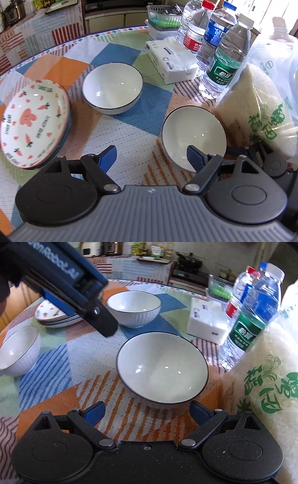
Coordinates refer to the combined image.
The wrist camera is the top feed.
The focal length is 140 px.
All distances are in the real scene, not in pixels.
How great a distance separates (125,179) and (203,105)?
0.781ft

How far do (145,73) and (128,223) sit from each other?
0.346 metres

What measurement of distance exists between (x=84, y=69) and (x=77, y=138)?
19.8 centimetres

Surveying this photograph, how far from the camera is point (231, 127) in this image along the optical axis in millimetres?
249

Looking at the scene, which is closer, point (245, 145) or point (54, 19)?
point (245, 145)

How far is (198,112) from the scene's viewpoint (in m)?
0.242

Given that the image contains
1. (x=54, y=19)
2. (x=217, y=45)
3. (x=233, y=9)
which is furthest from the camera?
(x=54, y=19)

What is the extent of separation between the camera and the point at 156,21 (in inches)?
14.57

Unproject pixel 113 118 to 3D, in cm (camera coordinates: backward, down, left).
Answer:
(-27.8, 0.7, 7.5)

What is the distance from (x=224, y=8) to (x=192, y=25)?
4.19 inches

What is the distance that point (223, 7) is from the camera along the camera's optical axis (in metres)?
0.198

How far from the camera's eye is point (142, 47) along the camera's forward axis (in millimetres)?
413

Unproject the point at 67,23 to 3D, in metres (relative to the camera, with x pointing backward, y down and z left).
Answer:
(-0.790, -0.740, 0.676)

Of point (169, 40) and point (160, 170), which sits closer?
point (160, 170)

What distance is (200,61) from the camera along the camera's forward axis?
0.318 m

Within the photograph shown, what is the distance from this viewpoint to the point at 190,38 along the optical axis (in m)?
0.315

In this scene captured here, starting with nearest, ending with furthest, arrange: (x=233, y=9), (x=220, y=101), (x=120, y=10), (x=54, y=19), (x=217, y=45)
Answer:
(x=233, y=9)
(x=217, y=45)
(x=220, y=101)
(x=54, y=19)
(x=120, y=10)

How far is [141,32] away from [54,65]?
1.113ft

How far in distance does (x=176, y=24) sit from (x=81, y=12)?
3.000 ft

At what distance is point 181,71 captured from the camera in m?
0.314

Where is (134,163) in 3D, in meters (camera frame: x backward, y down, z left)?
(-0.237, 0.087, 0.028)

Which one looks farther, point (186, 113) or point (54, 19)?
point (54, 19)

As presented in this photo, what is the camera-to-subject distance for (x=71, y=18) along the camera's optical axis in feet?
2.538
